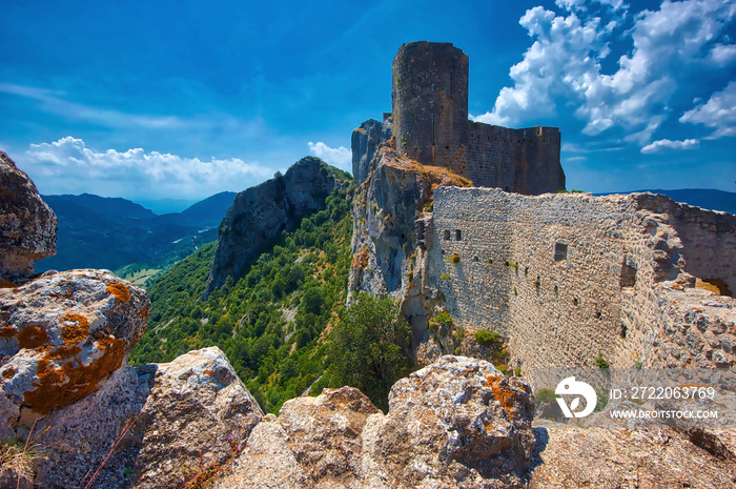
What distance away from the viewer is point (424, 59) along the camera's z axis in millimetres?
18938

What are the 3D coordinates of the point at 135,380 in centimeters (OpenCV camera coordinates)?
(-278, 162, 407)

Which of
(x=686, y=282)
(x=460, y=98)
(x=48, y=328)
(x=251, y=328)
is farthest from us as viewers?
(x=251, y=328)

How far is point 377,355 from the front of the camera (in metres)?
17.1

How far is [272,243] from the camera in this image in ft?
230

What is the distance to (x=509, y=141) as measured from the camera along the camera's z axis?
21.3 m

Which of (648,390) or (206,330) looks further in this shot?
(206,330)

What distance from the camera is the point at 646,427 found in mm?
4039

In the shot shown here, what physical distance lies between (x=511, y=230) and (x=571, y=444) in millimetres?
8968

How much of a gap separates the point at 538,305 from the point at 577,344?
6.67 ft

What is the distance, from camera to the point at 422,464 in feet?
11.5

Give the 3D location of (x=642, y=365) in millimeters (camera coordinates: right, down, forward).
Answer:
(5028, 2211, 6227)

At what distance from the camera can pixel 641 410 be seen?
4324mm

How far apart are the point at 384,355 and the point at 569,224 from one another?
36.8ft

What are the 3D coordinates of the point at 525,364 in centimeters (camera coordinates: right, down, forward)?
(535, 408, 1159)

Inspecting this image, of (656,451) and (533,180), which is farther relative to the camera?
(533,180)

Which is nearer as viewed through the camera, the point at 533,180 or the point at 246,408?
the point at 246,408

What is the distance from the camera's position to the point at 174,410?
13.0 ft

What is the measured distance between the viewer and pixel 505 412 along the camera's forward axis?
3.96m

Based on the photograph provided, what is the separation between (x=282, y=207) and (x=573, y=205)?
68.4 metres

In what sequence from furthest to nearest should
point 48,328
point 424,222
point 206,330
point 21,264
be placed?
point 206,330 → point 424,222 → point 21,264 → point 48,328

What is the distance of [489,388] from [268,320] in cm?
4351

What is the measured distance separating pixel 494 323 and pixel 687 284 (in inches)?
313
